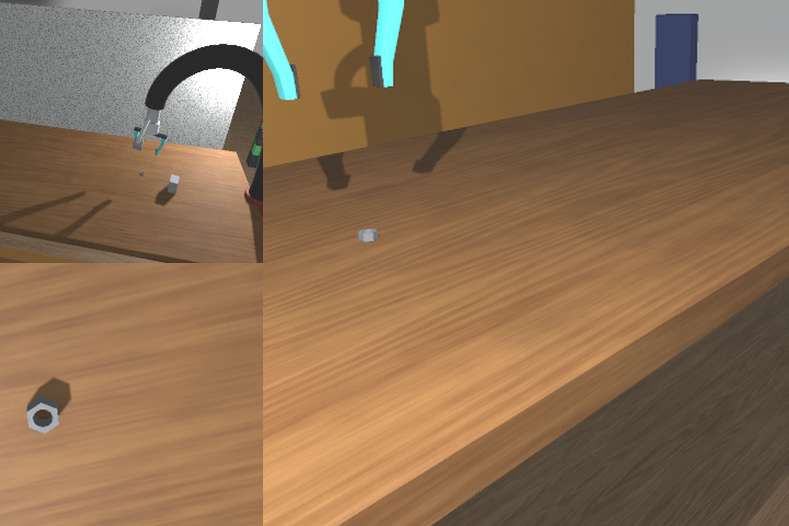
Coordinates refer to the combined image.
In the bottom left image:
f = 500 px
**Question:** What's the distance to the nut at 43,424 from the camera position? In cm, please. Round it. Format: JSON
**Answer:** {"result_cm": 21}

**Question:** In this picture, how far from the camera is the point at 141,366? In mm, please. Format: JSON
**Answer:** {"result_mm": 213}

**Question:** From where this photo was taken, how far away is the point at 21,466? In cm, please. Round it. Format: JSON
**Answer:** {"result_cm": 22}

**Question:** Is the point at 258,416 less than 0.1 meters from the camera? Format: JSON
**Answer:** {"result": false}

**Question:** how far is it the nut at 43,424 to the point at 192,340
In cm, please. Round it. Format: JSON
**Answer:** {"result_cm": 7}

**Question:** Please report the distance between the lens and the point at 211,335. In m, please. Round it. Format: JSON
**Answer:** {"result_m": 0.21}

